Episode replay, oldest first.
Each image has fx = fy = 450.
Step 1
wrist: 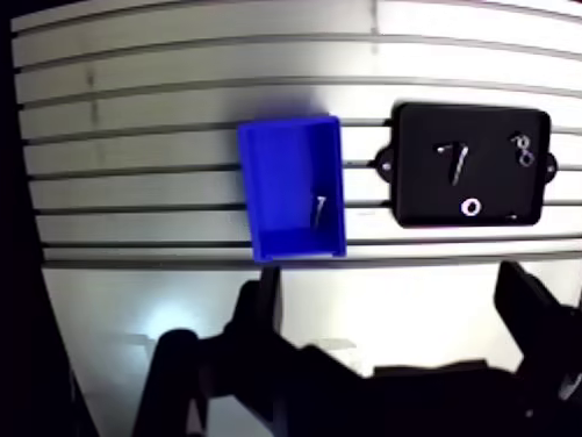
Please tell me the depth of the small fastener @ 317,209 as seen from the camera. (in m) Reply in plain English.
The distance from the camera to the small fastener @ 317,209 is 0.532 m.
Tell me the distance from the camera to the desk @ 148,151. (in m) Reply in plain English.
Looking through the camera, the desk @ 148,151 is about 0.526 m away.
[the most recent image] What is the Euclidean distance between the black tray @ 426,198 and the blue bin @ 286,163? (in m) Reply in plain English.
The distance from the black tray @ 426,198 to the blue bin @ 286,163 is 0.176 m.
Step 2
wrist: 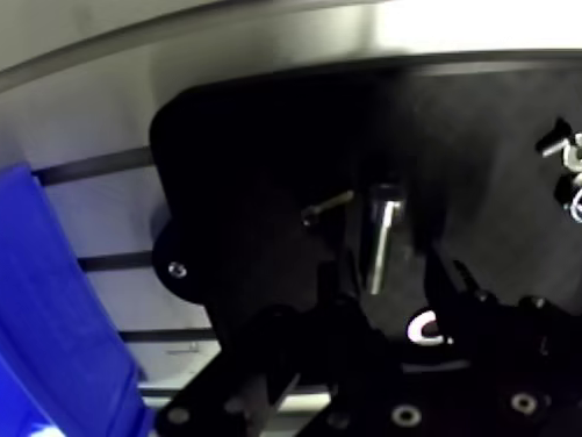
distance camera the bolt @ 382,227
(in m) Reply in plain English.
Along the camera's viewing axis, the bolt @ 382,227 is 0.167 m out.
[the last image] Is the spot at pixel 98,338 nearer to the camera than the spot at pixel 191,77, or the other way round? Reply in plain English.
The spot at pixel 191,77 and the spot at pixel 98,338 differ in depth, and the closer of them is the spot at pixel 191,77.
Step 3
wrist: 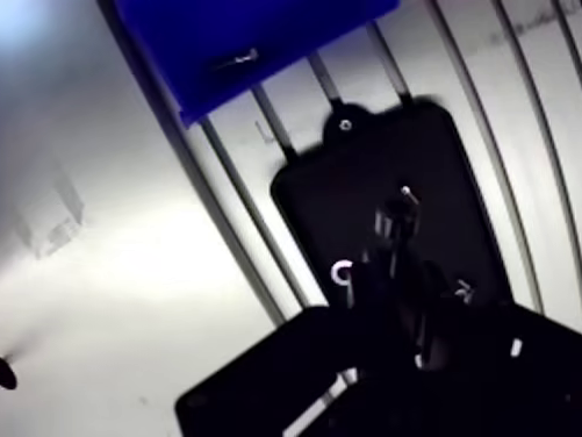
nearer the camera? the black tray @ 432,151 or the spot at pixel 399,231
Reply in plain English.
Between the spot at pixel 399,231 and the black tray @ 432,151, the nearer to the camera turns out to be the spot at pixel 399,231.
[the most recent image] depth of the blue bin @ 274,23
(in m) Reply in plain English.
The estimated depth of the blue bin @ 274,23 from the camera is 0.312 m.
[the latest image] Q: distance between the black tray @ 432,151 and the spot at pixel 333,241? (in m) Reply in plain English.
Straight-line distance, the black tray @ 432,151 to the spot at pixel 333,241: 0.108 m.
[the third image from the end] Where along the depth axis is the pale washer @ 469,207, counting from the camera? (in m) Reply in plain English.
The z-distance from the camera to the pale washer @ 469,207 is 0.530 m.
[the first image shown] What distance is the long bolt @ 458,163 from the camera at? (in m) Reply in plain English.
The distance from the camera to the long bolt @ 458,163 is 0.506 m.
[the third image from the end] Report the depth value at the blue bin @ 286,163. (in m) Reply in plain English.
The z-distance from the camera to the blue bin @ 286,163 is 0.524 m.
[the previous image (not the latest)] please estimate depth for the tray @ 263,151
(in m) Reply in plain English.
The camera is separated from the tray @ 263,151 by 0.170 m.
